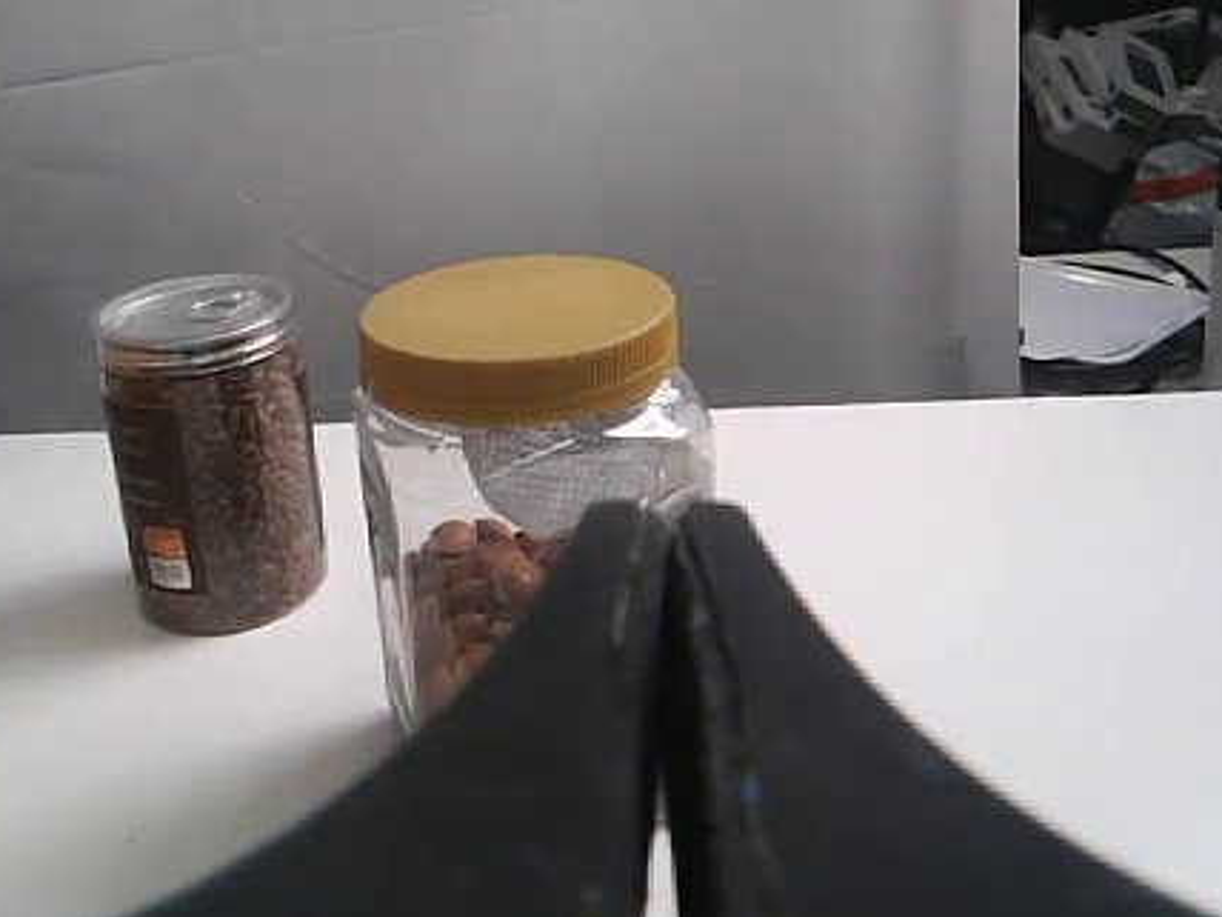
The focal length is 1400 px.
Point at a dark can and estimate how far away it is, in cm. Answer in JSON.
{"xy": [206, 404], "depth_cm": 51.2}
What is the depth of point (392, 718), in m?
0.484
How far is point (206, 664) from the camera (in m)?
0.520
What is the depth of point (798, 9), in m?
0.901
